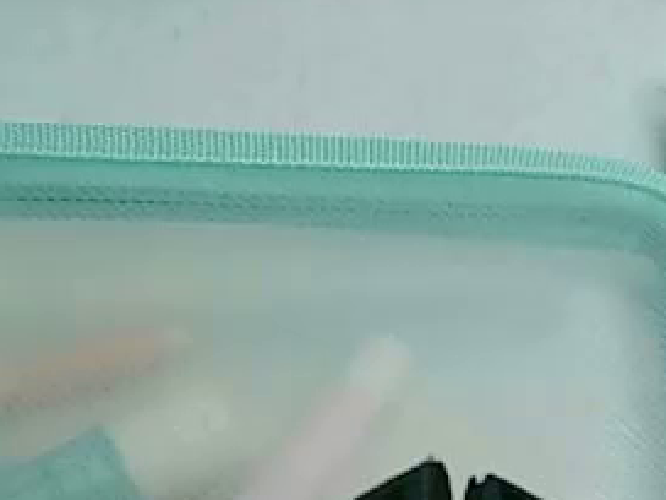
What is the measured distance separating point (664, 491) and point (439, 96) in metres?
0.122

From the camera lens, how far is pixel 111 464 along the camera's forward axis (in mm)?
229

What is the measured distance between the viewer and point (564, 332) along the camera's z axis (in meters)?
0.232

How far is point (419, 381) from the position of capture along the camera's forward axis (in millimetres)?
231

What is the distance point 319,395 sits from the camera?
0.232 metres

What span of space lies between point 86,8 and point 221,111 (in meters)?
0.059

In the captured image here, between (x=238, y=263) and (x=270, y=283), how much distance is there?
0.010m

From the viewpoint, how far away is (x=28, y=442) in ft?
0.773

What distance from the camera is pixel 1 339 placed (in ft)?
0.835

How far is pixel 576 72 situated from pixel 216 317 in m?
0.112

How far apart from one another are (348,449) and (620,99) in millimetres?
117

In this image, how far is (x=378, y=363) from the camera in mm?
235

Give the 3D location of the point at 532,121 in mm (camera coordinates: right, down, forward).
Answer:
(49, -32, 275)

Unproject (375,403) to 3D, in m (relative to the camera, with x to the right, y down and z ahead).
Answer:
(0.009, 0.032, 0.229)

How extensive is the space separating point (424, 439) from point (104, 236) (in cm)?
9.5

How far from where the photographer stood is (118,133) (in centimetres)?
27.2

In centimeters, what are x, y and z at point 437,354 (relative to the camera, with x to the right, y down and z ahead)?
(2.2, 2.2, 23.5)

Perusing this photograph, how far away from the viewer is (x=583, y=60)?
286mm
